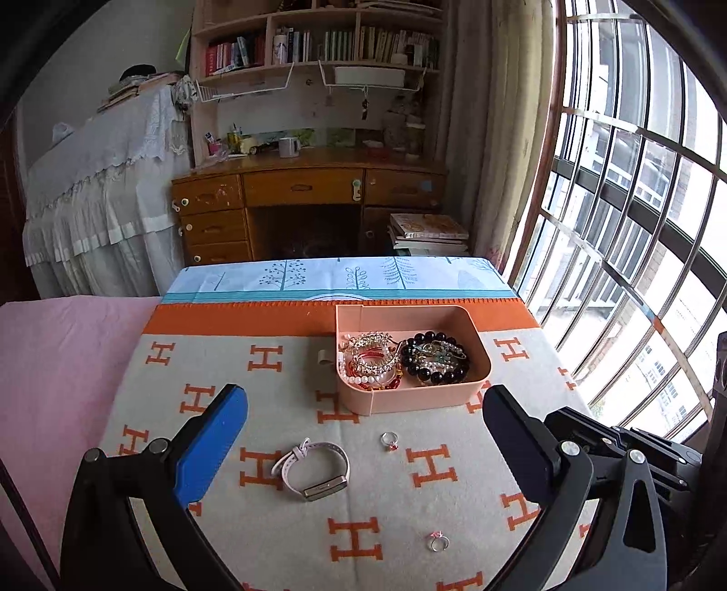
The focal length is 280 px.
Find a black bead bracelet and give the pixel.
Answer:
[431, 371]

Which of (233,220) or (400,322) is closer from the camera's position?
(400,322)

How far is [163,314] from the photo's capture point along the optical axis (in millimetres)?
395

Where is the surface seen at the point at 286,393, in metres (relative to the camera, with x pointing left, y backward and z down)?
(0.088, -0.309, 0.100)

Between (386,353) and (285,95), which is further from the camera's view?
(285,95)

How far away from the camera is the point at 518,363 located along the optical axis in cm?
35.0

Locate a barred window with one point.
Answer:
(635, 227)

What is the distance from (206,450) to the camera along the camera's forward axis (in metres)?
0.070

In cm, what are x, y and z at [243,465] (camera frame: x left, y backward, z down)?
(12.1, -23.5, 16.1)

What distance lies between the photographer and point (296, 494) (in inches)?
8.61

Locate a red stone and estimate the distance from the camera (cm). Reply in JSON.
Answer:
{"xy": [389, 440], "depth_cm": 26.9}

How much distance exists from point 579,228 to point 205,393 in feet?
3.225

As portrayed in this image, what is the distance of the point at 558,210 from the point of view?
717mm

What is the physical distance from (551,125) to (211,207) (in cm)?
134.2

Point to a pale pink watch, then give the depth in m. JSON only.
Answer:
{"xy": [313, 468], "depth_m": 0.241}

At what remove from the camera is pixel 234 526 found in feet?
0.599

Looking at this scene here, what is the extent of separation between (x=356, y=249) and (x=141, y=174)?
1.140 meters

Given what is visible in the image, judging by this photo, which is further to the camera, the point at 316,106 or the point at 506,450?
the point at 316,106

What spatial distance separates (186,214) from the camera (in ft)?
3.355

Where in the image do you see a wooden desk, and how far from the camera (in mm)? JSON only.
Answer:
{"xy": [309, 200], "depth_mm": 1063}

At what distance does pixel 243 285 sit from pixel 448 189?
0.943m

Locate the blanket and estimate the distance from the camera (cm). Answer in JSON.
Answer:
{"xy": [272, 364], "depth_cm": 34.0}

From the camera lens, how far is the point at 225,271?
498 mm
